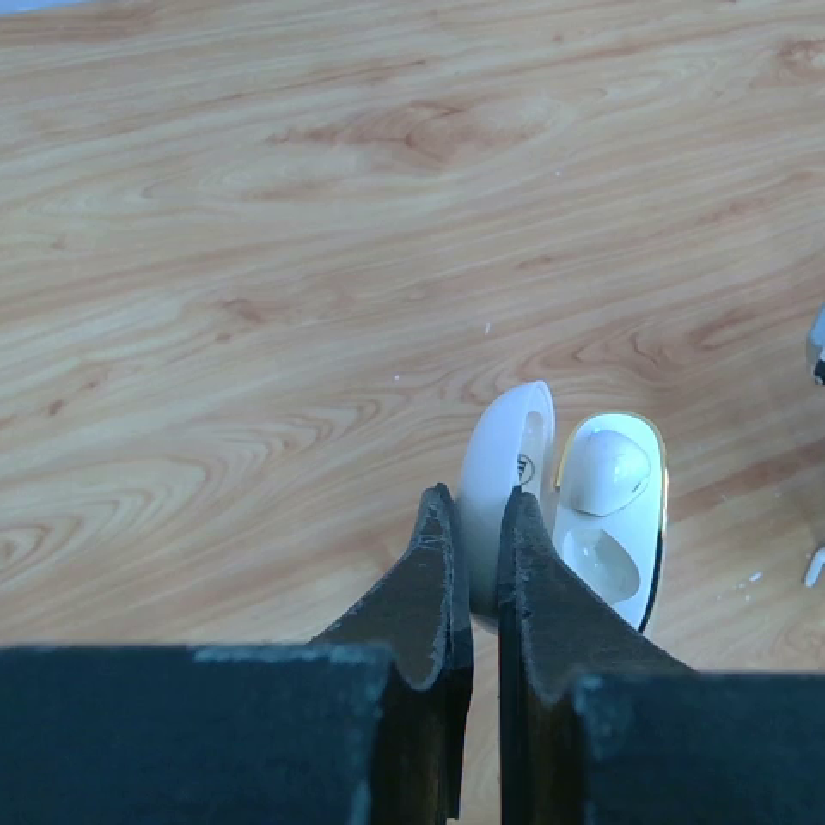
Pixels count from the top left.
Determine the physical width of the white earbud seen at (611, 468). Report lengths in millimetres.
19 mm
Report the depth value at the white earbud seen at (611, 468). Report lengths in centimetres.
15.2 cm
